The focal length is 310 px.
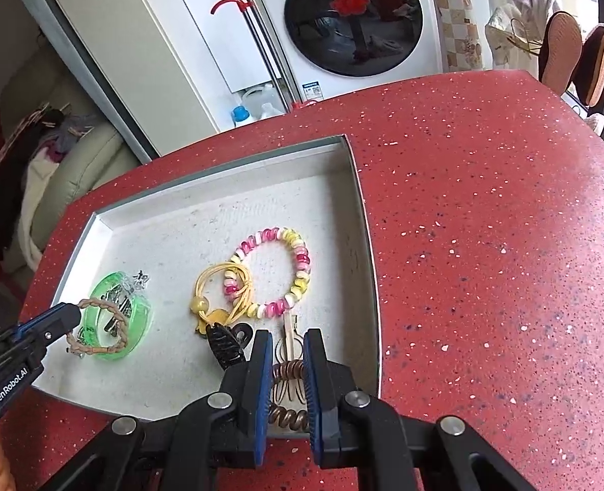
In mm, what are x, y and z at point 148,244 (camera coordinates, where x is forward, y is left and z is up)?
(283, 151, 3)

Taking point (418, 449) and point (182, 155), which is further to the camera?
point (182, 155)

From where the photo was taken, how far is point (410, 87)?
32.6 cm

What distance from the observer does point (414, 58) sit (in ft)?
3.255

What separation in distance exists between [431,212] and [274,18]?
41.25 inches

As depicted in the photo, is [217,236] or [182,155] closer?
[217,236]

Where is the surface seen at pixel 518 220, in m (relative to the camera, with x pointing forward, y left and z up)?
(0.186, -0.156, 0.020)

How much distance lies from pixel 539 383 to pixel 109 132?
124.9cm

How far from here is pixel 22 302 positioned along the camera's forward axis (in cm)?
96.7

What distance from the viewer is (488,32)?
24.63 inches

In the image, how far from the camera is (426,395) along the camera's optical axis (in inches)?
5.63

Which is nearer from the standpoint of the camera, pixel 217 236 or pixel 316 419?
pixel 316 419

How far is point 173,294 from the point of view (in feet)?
0.760

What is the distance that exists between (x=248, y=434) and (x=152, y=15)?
99.7 cm

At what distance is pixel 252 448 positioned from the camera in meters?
0.060

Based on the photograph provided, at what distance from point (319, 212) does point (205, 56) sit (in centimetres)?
105.6

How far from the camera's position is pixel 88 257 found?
0.287 meters

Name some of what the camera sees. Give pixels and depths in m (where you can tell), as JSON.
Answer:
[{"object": "green bangle", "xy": [136, 316]}, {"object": "red speckled table", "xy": [523, 270], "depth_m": 0.164}, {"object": "pink-yellow bead bracelet", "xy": [294, 265]}, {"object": "grey tray", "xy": [355, 199]}, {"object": "yellow tie", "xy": [217, 291]}, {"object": "brown spiral hair tie", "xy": [280, 388]}]
